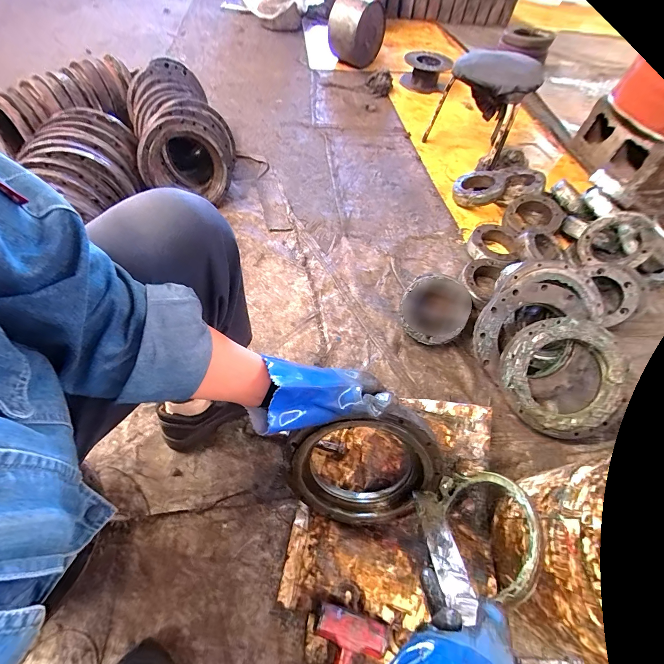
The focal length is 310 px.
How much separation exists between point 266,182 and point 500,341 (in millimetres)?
930

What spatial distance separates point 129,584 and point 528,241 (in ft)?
3.571

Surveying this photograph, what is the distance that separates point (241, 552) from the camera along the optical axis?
53.6 cm

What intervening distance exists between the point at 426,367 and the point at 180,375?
55.5 cm

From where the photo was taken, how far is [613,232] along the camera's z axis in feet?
2.633

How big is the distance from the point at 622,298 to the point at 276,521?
2.954ft

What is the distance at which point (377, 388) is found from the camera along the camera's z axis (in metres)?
0.447

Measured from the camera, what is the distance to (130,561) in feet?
1.692

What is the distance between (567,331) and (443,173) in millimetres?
785

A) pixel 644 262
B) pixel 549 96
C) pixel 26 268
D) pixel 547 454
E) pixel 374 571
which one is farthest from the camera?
pixel 549 96

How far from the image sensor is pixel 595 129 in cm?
94.3

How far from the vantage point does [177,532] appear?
21.54 inches

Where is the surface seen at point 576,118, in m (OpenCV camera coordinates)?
(0.993, -0.867, 1.269)

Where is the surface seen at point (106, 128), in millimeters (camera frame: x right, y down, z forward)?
(-603, -545, 835)

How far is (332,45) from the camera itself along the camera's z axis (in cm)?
219.4

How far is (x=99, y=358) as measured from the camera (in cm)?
25.9

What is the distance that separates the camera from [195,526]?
553 mm

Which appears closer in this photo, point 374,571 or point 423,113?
point 374,571

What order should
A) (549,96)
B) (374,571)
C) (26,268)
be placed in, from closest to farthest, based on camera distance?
1. (26,268)
2. (374,571)
3. (549,96)

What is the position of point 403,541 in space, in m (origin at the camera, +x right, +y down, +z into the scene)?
(0.124, 0.364, 0.547)

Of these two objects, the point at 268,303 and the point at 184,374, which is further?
the point at 268,303

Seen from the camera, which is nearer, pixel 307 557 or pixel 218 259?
pixel 218 259

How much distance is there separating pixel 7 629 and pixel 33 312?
0.167m
